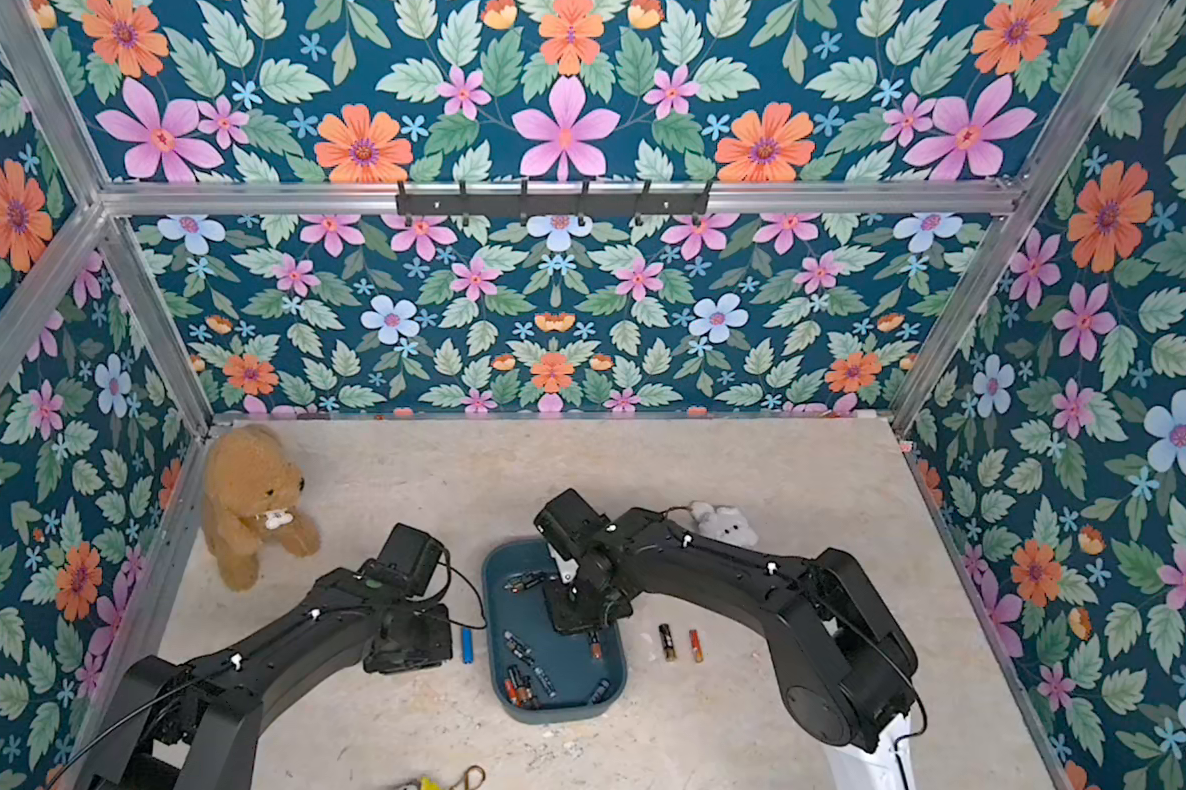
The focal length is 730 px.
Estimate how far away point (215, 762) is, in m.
0.45
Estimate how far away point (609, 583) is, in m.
0.75
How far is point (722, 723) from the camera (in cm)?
90.3
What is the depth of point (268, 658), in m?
0.53
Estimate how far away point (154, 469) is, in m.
1.15
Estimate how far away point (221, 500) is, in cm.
91.1
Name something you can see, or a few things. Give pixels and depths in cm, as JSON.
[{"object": "brown teddy bear", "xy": [252, 489], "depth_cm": 91.1}]
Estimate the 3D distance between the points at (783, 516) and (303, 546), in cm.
71.1
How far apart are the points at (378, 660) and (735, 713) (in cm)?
44.5
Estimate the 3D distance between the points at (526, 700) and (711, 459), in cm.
50.9
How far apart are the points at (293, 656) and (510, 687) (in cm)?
42.8
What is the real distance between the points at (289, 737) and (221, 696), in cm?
45.9
